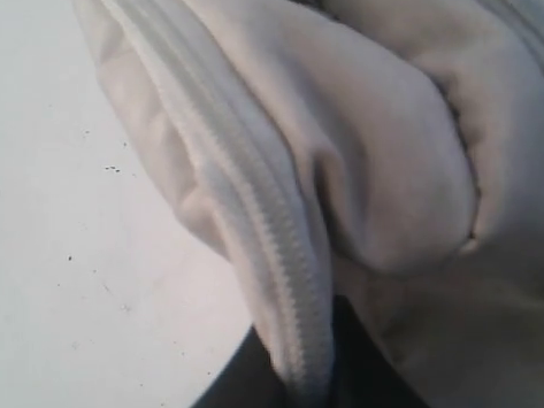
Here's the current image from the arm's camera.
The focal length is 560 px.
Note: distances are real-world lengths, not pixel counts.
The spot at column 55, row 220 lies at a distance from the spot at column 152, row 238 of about 63 mm.
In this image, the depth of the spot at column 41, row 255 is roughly 340 mm.
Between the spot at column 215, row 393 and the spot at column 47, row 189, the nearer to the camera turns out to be the spot at column 215, row 393.
